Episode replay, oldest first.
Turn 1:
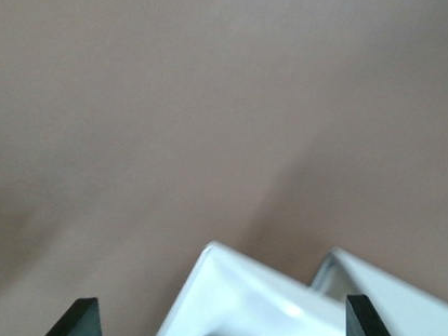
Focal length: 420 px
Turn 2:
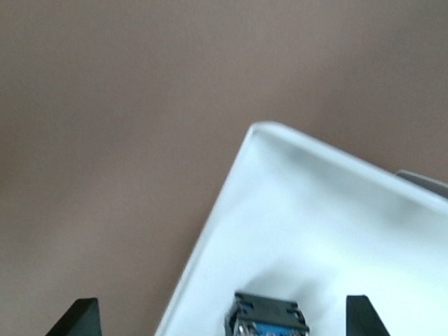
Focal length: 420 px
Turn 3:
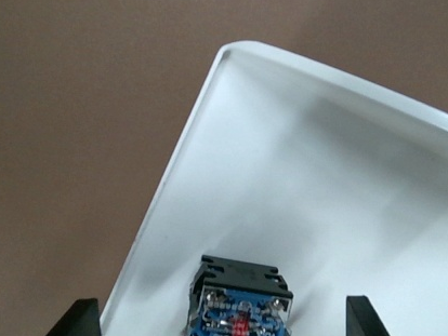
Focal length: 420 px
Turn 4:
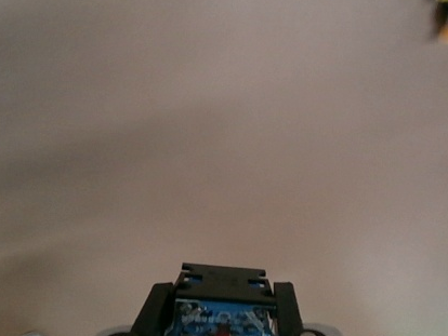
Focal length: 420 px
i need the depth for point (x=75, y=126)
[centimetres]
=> ~38.1 cm
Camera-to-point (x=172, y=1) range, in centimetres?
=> ~33.8 cm
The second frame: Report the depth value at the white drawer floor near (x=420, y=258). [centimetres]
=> ~20.2 cm
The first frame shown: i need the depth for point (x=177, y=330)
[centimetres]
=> ~32.9 cm
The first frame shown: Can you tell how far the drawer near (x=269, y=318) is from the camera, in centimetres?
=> ~32.8 cm
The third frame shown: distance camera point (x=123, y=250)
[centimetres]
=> ~32.4 cm
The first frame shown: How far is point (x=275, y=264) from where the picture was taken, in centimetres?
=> ~47.9 cm
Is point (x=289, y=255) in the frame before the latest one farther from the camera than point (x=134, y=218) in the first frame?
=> no
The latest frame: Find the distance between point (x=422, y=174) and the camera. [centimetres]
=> ~45.8 cm
